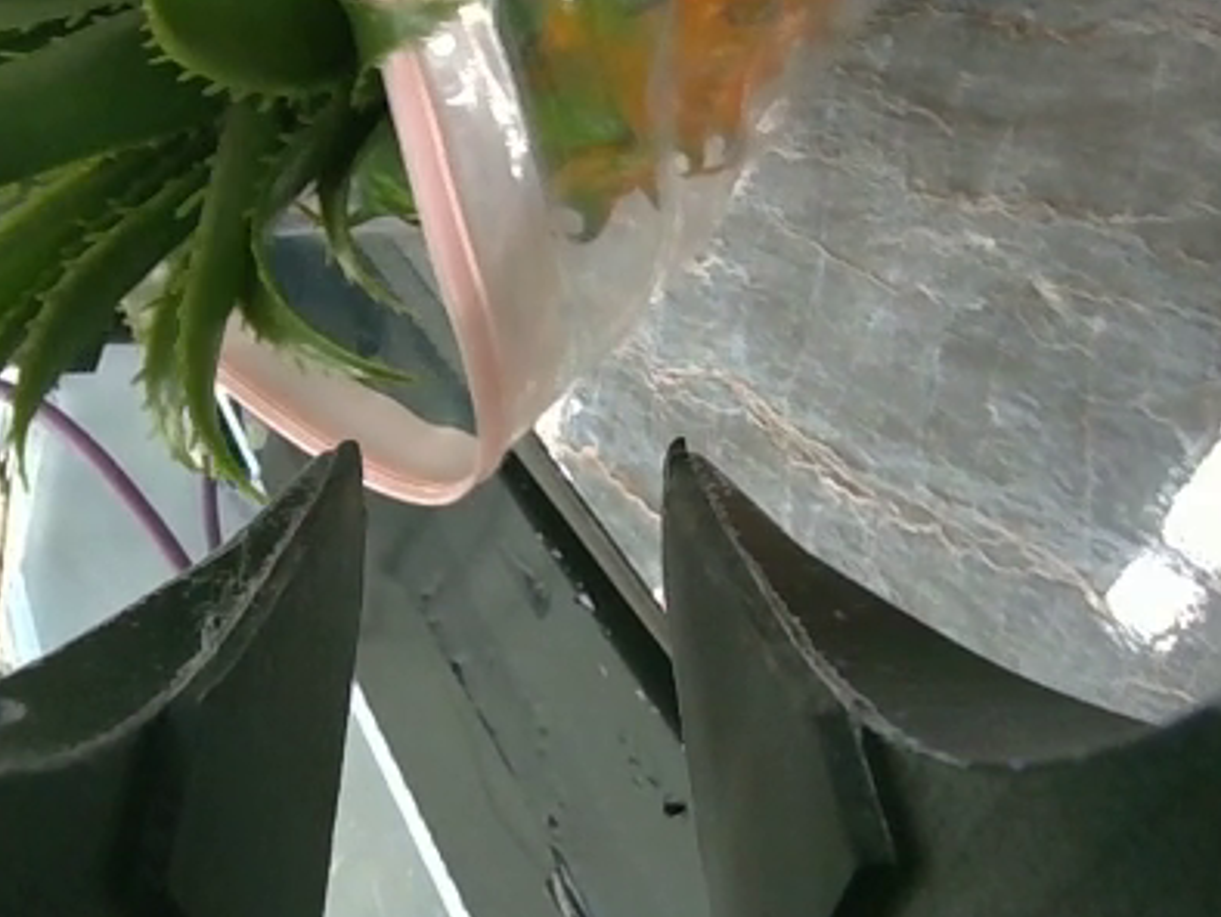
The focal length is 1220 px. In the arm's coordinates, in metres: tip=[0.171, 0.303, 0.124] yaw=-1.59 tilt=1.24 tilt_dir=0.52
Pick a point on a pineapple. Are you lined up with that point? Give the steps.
Pineapple: at (85, 137)
Spot straight below the gripper: (1041, 456)
Error right in the image ≈ -0.028 m
Error up in the image ≈ 0.042 m
Image right, in the arm's axes = (cos(yaw), sin(yaw)) = (cos(-1.59), sin(-1.59)) = (-0.019, -1.000)
Image up, in the arm's axes = (-sin(yaw), cos(yaw)) = (1.000, -0.019)
Move = error right × image right + error up × image up = -0.028 × (-0.019, -1.000) + 0.042 × (1.000, -0.019) = (0.043, 0.027) m
New position = tip + move = (0.171, 0.303) + (0.043, 0.027) = (0.214, 0.330) m
Distance to move = √(0.043² + 0.027²) = 0.051 m
Lined up (within 0.02 m)? 0.051 ≥ 0.02, so no
